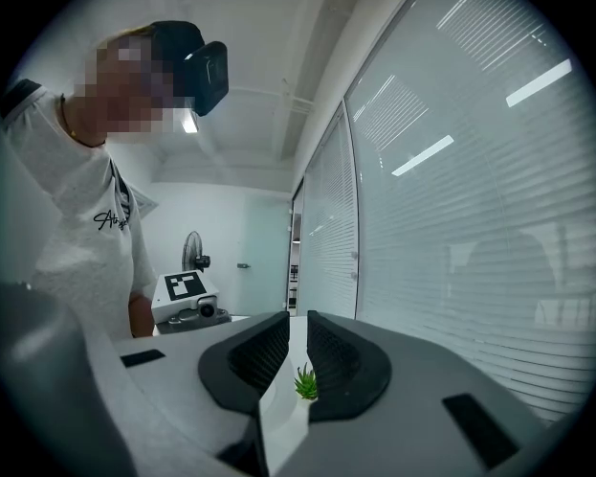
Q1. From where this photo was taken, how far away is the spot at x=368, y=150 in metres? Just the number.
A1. 0.60

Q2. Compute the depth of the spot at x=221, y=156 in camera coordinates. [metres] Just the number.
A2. 2.51

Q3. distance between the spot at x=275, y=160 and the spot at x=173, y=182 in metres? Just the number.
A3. 2.07

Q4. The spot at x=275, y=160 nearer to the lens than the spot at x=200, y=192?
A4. No

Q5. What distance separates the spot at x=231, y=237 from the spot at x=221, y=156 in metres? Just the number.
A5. 1.69

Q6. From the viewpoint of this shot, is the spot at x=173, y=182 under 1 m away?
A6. No

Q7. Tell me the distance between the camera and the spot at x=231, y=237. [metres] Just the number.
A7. 2.33

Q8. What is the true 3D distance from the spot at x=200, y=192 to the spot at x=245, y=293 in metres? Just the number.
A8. 2.00

